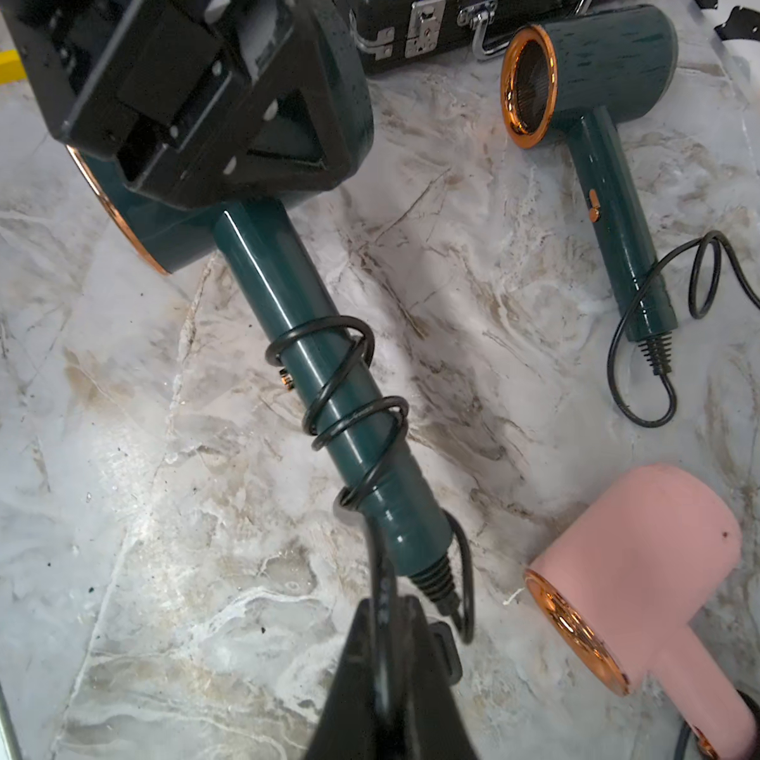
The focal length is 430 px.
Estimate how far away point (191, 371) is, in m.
0.303
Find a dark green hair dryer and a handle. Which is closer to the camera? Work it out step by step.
Dark green hair dryer: pixel (586, 75), depth ≈ 30.3 cm
Handle: pixel (700, 690), depth ≈ 24.3 cm
Depths: 24.3 < 30.3
Closer to the camera: handle
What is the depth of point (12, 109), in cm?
33.1
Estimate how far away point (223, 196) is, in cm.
14.1
